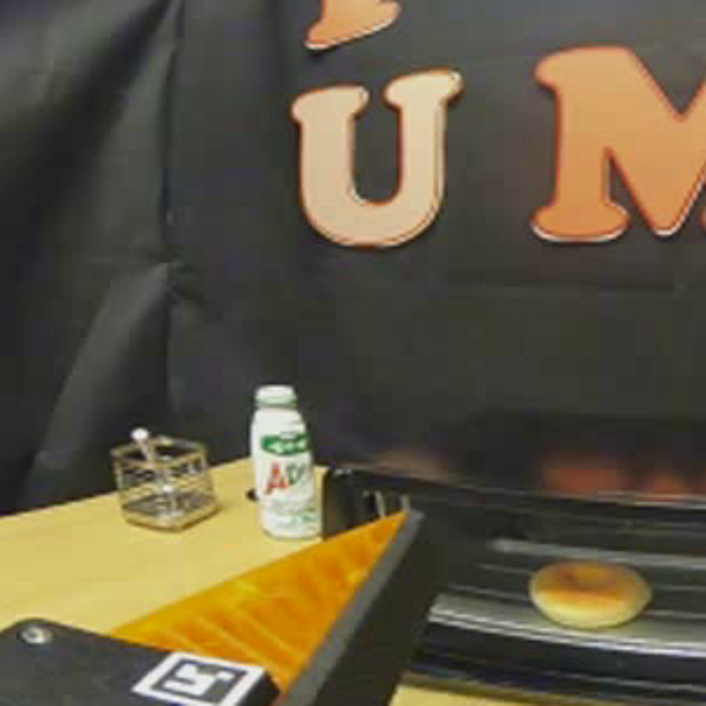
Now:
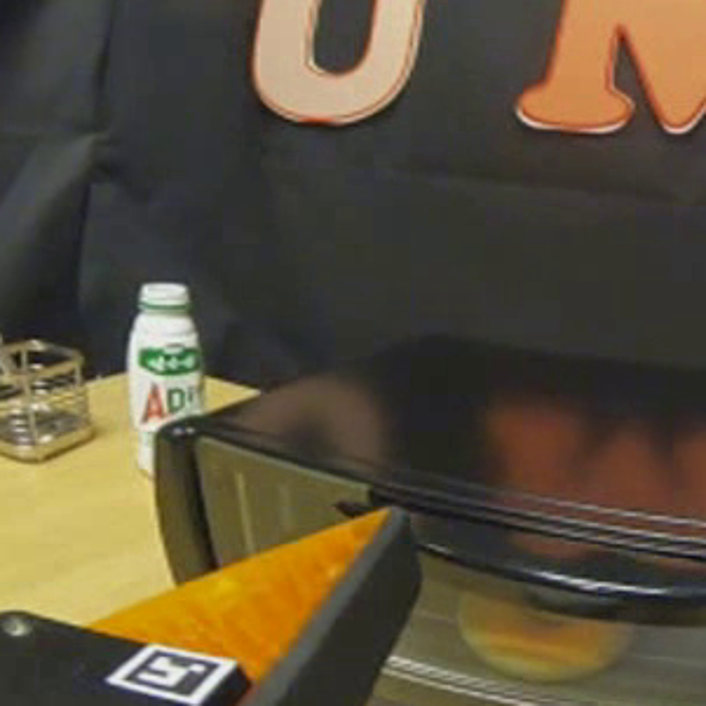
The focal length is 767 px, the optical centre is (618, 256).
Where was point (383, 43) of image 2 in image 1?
[413, 175]
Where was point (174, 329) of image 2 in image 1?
[287, 420]
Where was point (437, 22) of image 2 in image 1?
[455, 154]
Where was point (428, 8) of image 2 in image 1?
[446, 142]
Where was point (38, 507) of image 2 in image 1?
[179, 566]
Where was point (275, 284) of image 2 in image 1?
[346, 384]
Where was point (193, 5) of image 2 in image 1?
[237, 142]
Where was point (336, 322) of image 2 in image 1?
[400, 412]
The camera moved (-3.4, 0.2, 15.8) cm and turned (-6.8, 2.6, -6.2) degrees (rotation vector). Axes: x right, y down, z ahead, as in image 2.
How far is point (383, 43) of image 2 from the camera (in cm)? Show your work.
Match in image 1: (413, 175)
Lens distortion: too large to triangulate
Estimated depth ≈ 82.6 cm
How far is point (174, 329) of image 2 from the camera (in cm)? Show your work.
Match in image 1: (287, 420)
Lens distortion: too large to triangulate
Estimated depth ≈ 46.0 cm
